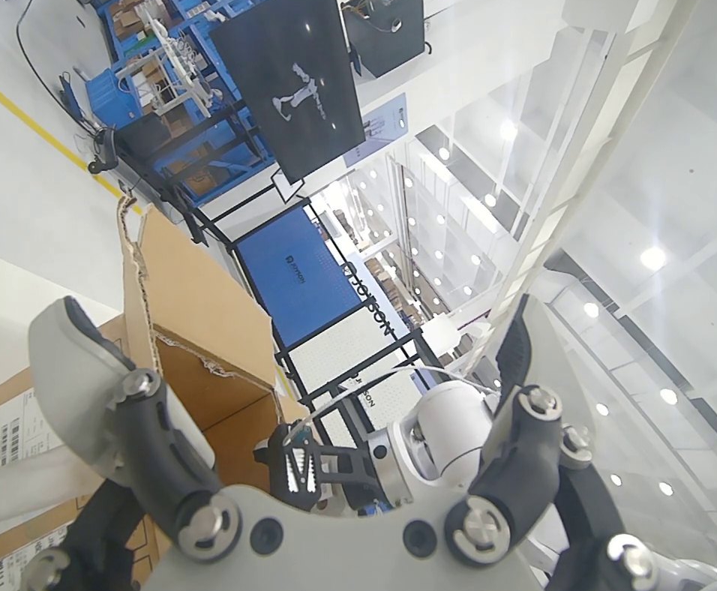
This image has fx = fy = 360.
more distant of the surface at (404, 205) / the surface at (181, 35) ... surface at (404, 205)
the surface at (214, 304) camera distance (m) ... 0.4
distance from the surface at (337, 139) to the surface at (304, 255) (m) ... 1.4
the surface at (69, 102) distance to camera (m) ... 2.1
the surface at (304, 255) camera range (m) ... 4.1
